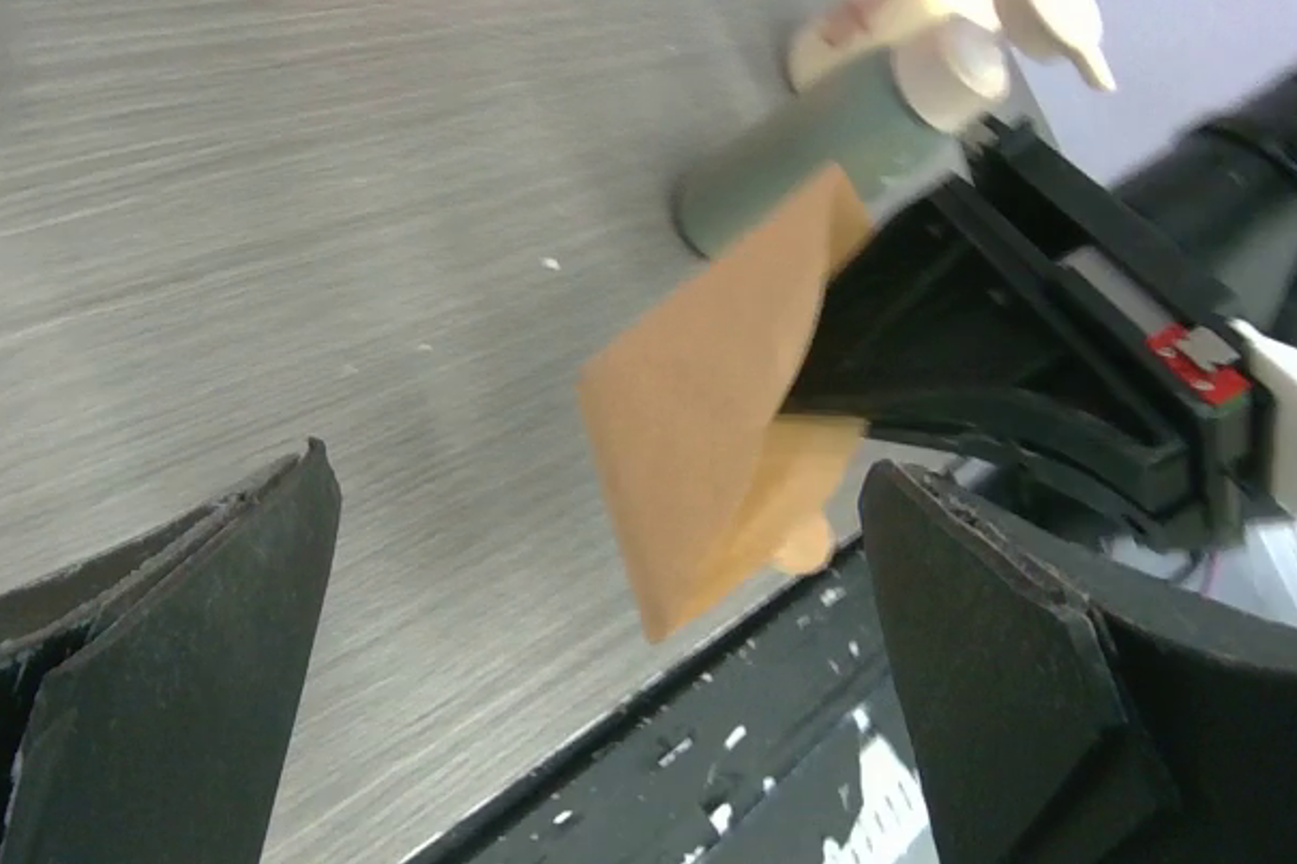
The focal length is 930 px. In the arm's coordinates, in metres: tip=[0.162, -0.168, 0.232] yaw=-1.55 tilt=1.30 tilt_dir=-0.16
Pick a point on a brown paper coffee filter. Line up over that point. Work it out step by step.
Brown paper coffee filter: pixel (721, 472)
Where the gripper would land: (267, 610)
Gap right in the image ≈ 0.074 m
Gap up in the image ≈ 0.023 m
Image right, in the arm's axes = (cos(yaw), sin(yaw)) = (cos(-1.55), sin(-1.55)) = (0.021, -1.000)
Image up, in the arm's axes = (-sin(yaw), cos(yaw)) = (1.000, 0.021)
Move = gap right * image right + gap up * image up = 0.074 * (0.021, -1.000) + 0.023 * (1.000, 0.021) = (0.025, -0.074) m
New position = tip + move = (0.162, -0.168) + (0.025, -0.074) = (0.187, -0.242) m
Distance to move = sqrt(0.025^2 + (-0.074)^2) = 0.078 m
Already lined up (within 0.02 m)? 0.078 >= 0.02, so no
